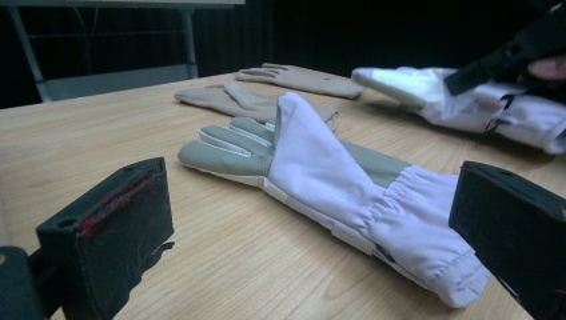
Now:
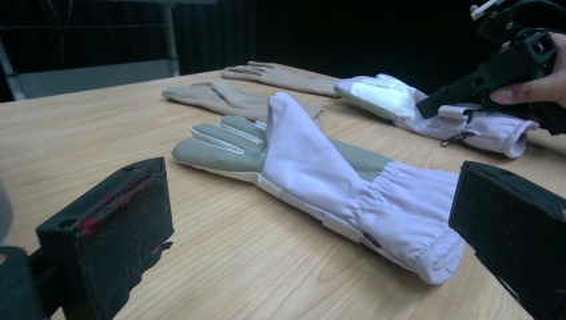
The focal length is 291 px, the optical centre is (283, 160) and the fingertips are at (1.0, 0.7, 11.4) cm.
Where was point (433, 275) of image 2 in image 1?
[456, 297]
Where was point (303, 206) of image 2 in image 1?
[311, 213]
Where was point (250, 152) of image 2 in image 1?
[257, 155]
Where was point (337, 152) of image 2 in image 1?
[348, 155]
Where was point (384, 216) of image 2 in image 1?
[399, 226]
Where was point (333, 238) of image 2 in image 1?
[343, 249]
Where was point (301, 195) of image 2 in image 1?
[308, 201]
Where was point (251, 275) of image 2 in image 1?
[251, 288]
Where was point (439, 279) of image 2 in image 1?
[464, 301]
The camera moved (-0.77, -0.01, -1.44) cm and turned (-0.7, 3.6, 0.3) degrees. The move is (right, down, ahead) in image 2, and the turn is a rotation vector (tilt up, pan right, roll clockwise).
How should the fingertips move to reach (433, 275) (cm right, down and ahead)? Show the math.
In image 1: (456, 297)
Lens distortion: small
Without the rotation = (456, 297) rotated by (0.7, -3.6, -0.3) degrees = (432, 287)
Shift in y = 287 - 275 = 12 px
Pixels from centre = 287 - 160 = 127 px
Depth = (focal length × move down - pixels from centre × move ahead) / shift = (291 × (-0.01) - 127 × (-1.44)) / 12 = (-2.91 - (-182.88)) / 12 = 179.97 / 12 = 15.0 cm
Right of the camera = (x - centre x) × depth / focal length = (433 - 283) × 15.0 / 291 = 7.7 cm
Down from the camera = (y - centre y) × depth / focal length = (275 - 160) × 15.0 / 291 = 5.9 cm
Offset = (right, down, depth) - fingertips = (7.7, 5.9, 15.0) - (1.0, 0.7, 11.4) = (6.7, 5.2, 3.6) cm
Would closing now pinch that exact spot? no
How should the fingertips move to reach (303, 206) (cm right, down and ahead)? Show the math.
In image 1: (311, 213)
Lens distortion: small
Without the rotation = (311, 213) rotated by (0.7, -3.6, -0.3) degrees = (293, 209)
Shift in x = 293 - 303 = -10 px
Pixels from centre = 293 - 283 = 10 px
Depth = (focal length × move right - pixels from centre × move ahead) / shift = (291 × (-0.77) - 10 × (-1.44)) / (-10) = (-224.07 - (-14.4)) / (-10) = -209.67 / (-10) = 21.0 cm
Right of the camera = (x - centre x) × depth / focal length = (303 - 283) × 21.0 / 291 = 1.4 cm
Down from the camera = (y - centre y) × depth / focal length = (206 - 160) × 21.0 / 291 = 3.3 cm
Offset = (right, down, depth) - fingertips = (1.4, 3.3, 21.0) - (1.0, 0.7, 11.4) = (0.4, 2.6, 9.6) cm
Would closing now pinch that exact spot? no
